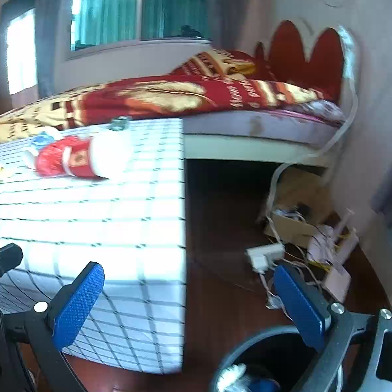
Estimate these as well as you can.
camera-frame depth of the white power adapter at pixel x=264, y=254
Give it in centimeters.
It's about 64.6 cm away.

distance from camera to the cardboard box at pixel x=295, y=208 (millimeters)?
Maybe 886 mm.

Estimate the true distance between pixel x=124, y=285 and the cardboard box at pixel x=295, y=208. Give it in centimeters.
Somewhere around 89.8 cm.

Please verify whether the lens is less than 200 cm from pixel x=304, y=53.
yes

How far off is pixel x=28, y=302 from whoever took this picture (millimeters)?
Approximately 190 mm.

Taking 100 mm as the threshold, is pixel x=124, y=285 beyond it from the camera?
yes

